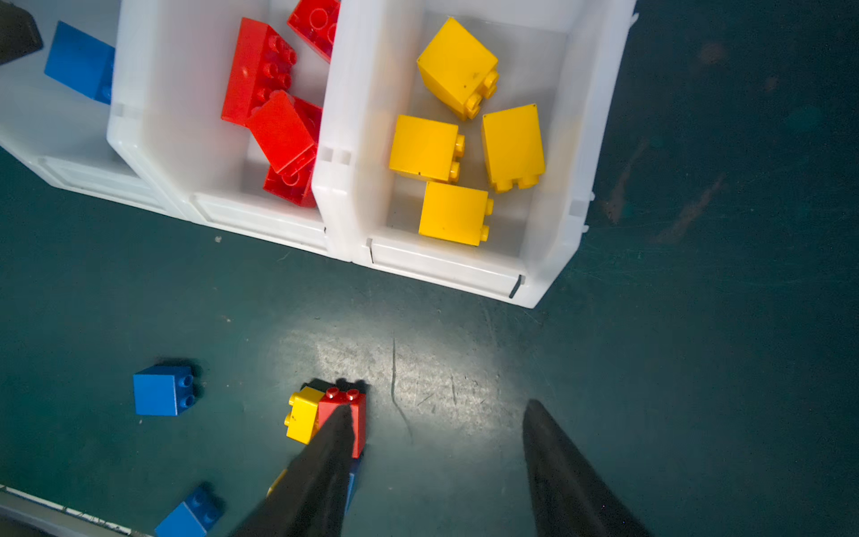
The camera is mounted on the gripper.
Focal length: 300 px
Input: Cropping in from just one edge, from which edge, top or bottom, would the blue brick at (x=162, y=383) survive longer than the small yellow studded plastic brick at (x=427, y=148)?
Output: top
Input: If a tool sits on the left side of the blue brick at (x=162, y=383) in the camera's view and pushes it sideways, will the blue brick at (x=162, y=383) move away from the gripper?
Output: no
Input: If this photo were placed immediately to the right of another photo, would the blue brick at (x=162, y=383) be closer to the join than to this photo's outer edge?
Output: yes
